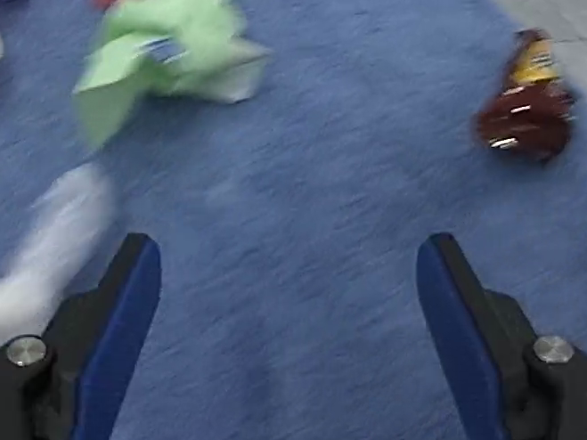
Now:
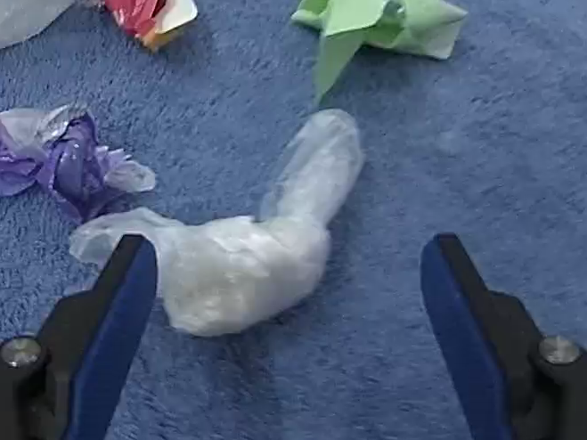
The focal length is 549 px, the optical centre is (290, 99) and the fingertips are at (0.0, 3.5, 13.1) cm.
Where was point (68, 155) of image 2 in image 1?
out of view
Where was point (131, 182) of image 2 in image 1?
out of view
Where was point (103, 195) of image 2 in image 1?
out of view
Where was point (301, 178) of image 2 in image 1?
[36, 239]
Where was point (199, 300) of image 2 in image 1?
out of view
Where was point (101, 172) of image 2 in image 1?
out of view
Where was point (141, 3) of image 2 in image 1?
out of view
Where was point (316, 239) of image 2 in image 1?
[38, 300]
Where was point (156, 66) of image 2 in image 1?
out of view
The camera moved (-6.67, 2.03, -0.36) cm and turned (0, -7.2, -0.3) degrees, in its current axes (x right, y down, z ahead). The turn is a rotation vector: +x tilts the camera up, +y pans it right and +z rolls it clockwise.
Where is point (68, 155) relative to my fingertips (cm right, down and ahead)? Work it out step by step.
In image 1: out of view, so can't triangulate
Depth by eye ≈ 17.2 cm
Right of the camera ≈ -7.4 cm
Down from the camera ≈ 1.9 cm
Offset = (right, down, depth) − fingertips = (-7.4, 1.9, 17.2) − (0.0, 3.5, 13.1) = (-7.4, -1.6, 4.1) cm
Between the fingers? no
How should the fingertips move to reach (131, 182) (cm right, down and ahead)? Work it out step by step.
In image 1: out of view, so can't triangulate
Depth by eye ≈ 19.1 cm
Right of the camera ≈ -5.7 cm
Down from the camera ≈ 3.0 cm
Offset = (right, down, depth) − fingertips = (-5.7, 3.0, 19.1) − (0.0, 3.5, 13.1) = (-5.7, -0.5, 6.0) cm
Between the fingers? no
